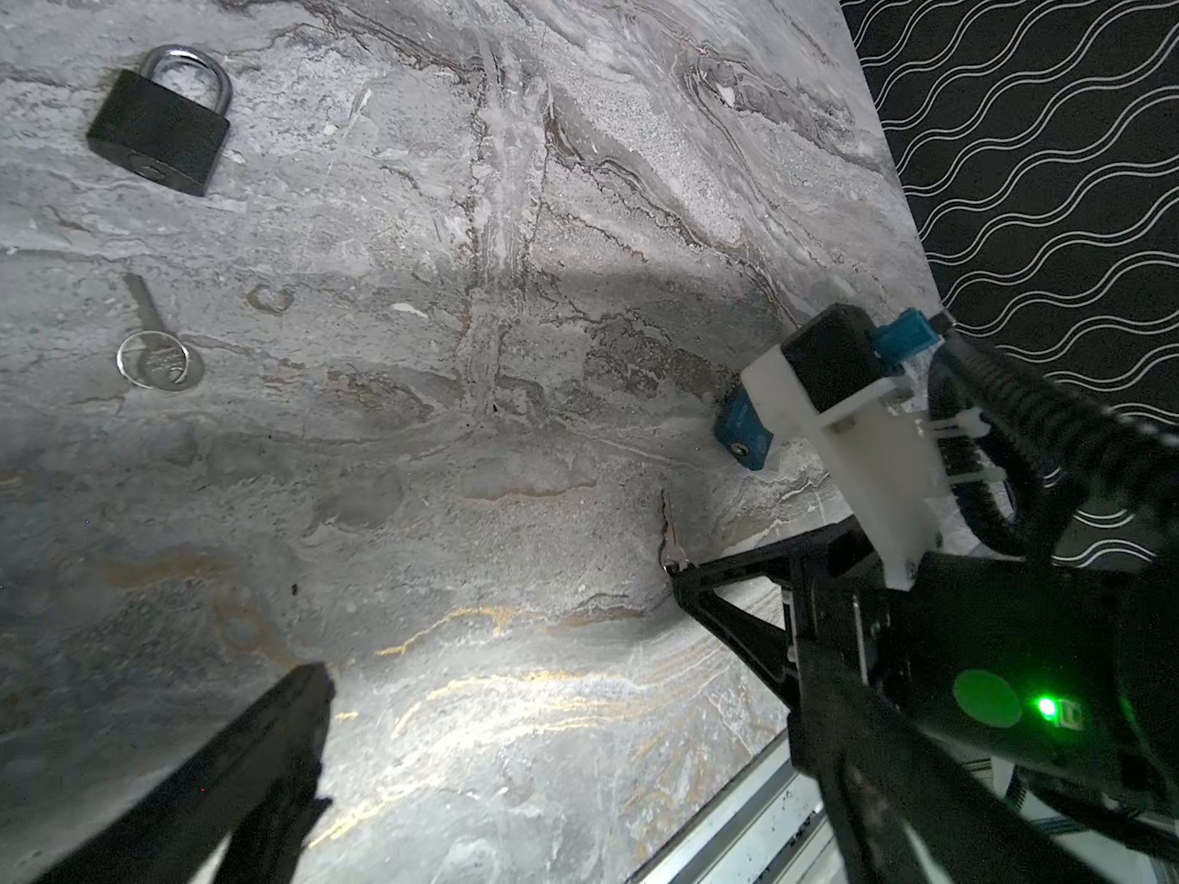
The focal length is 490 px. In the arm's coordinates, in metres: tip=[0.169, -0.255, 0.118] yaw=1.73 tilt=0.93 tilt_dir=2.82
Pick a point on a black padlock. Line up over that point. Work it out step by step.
Black padlock: at (157, 122)
Spot straight below the gripper: (405, 648)
Error right in the picture ≈ -0.104 m
Error up in the picture ≈ 0.160 m
Picture right, in the arm's axes = (cos(yaw), sin(yaw)) = (cos(1.73), sin(1.73)) = (-0.159, 0.987)
Picture up, in the arm's axes = (-sin(yaw), cos(yaw)) = (-0.987, -0.159)
Move = error right * picture right + error up * picture up = -0.104 * (-0.159, 0.987) + 0.160 * (-0.987, -0.159) = (-0.141, -0.128) m
New position = tip + move = (0.169, -0.255) + (-0.141, -0.128) = (0.028, -0.383) m
Length of the move = sqrt((-0.141)^2 + (-0.128)^2) = 0.190 m
Lined up already (within 0.02 m)? 0.190 >= 0.02, so no
